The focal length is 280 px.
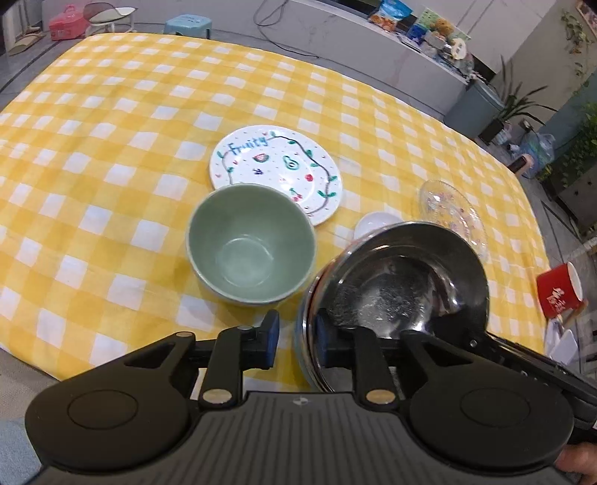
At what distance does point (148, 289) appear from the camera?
0.206m

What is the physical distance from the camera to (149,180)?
0.248 metres

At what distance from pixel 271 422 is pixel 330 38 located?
173.3cm

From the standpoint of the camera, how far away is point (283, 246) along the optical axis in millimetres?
242

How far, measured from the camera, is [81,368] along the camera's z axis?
0.513 feet

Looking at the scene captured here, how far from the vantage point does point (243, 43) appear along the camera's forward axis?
1203mm

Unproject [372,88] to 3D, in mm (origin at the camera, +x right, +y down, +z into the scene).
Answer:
(146, -329, 493)

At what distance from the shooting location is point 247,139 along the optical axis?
0.303 m

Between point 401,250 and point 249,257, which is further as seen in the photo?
point 249,257

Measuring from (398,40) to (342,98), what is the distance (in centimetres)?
137.2

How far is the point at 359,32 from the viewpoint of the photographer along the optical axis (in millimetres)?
1197

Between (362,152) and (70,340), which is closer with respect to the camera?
(70,340)

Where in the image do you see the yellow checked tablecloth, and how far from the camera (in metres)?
[111,157], 0.243 metres

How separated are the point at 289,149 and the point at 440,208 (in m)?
0.236

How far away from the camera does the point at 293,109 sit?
14.53 inches

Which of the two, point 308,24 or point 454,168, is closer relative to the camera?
point 454,168

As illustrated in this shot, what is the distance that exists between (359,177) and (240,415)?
13.03 inches

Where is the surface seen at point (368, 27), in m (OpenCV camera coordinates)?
(0.374, -1.233, 1.164)
